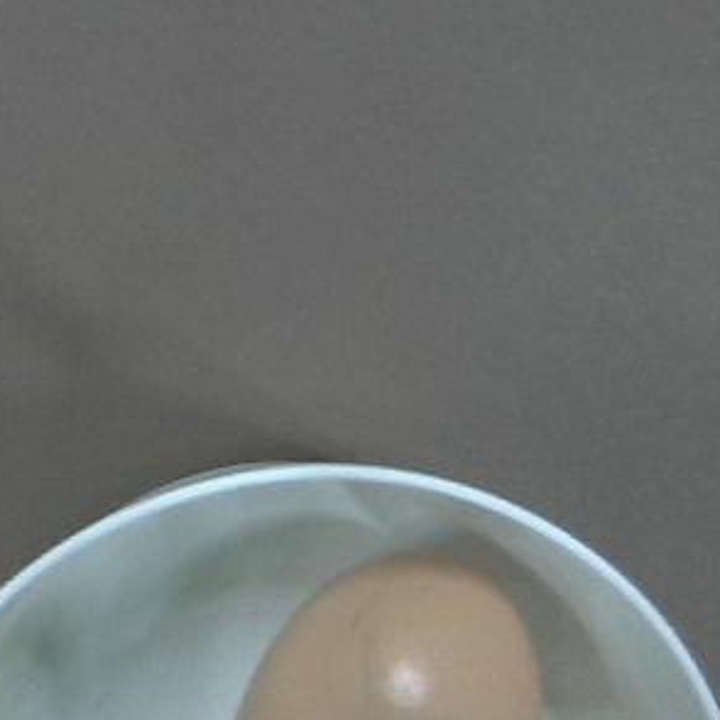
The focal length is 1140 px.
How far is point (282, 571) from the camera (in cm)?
18.4
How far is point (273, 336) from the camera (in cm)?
18.7
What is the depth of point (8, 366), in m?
0.18
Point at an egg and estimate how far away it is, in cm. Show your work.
Location: (393, 691)
Opposite edges: (253, 683), (540, 683)
Span in the image = 540 − 253 = 287 px
Real span ≈ 4.1 cm
Distance from the camera = focal length × real span / span in the image = 1140 × 4.1 / 287 = 16.3 cm
